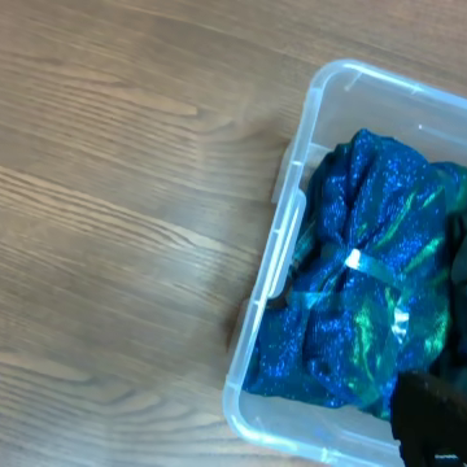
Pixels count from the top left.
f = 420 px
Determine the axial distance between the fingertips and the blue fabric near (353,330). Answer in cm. 17.0 centimetres
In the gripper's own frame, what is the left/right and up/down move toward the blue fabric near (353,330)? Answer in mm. 111 millimetres to the right, 122 millimetres down
